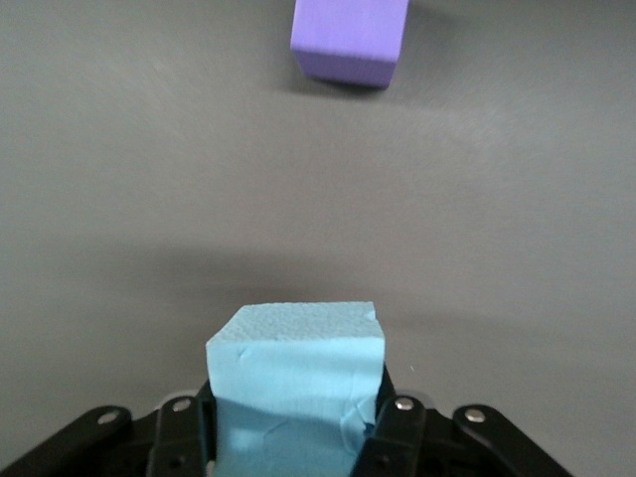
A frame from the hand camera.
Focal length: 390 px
1. whats closer to the camera the spot at (478, 57) or the spot at (302, 18)
Answer in a sentence.
Pretty sure it's the spot at (302, 18).
2. The spot at (103, 48) vs the spot at (313, 336), which is nearer the lens? Answer in a sentence.
The spot at (313, 336) is closest.
3. Guess how far the spot at (398, 120) is from the lens. Tell me briefly.
About 27.4 cm from the camera.
4. If I'm looking through this camera, how far away is the spot at (63, 167)? Answer in a sentence.
The depth is 29.7 cm.
